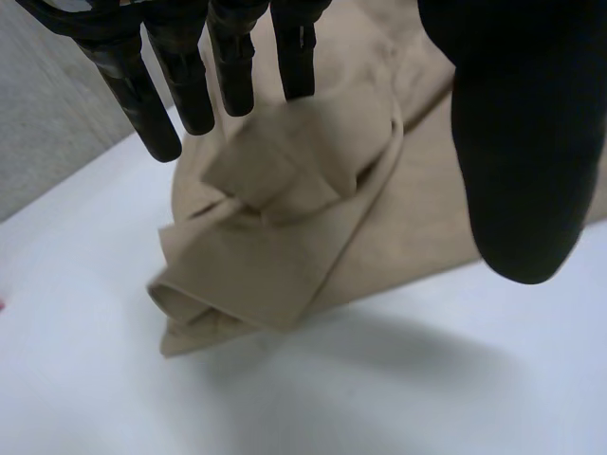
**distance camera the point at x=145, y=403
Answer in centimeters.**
17.9

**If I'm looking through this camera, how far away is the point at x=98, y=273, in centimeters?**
28.4

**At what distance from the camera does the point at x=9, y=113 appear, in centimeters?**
49.3

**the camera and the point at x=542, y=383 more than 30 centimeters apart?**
no

